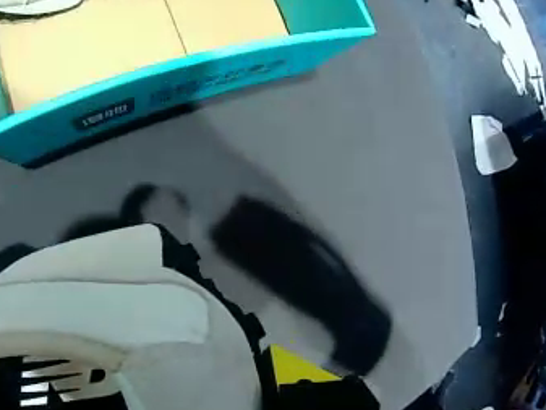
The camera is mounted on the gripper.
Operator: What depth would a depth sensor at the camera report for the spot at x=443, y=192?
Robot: Somewhere near 21.7 in.
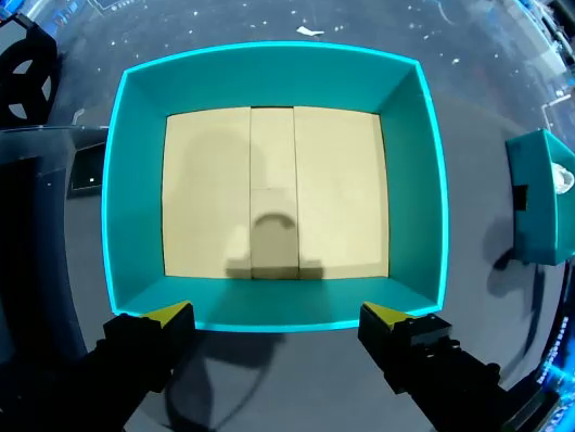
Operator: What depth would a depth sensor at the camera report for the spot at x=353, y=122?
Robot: Somewhere near 13.2 in.
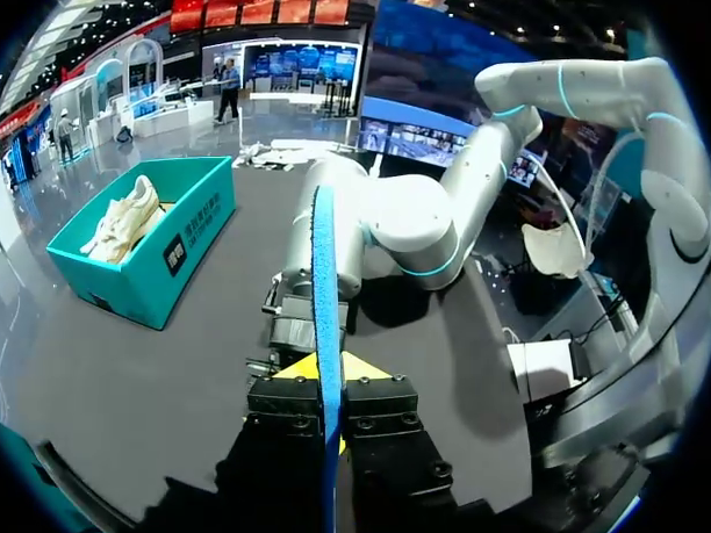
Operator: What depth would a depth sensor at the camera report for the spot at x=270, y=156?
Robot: Somewhere near 110.8 in.
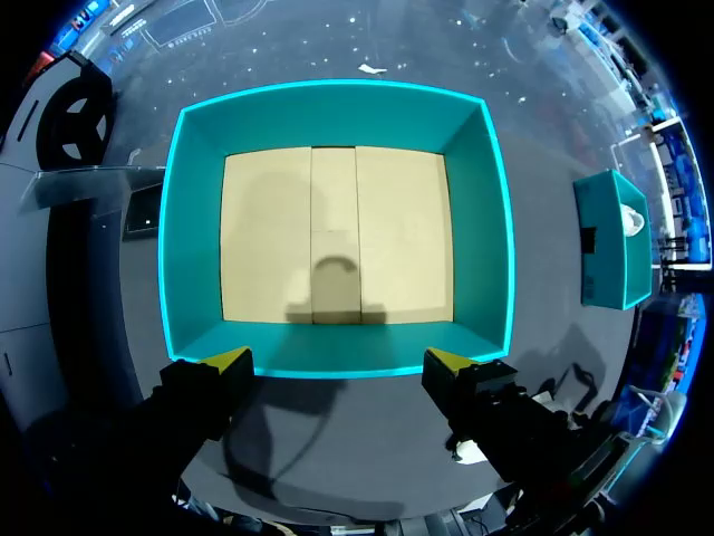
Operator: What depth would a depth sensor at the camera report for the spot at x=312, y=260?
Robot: Somewhere near 13.0 in.
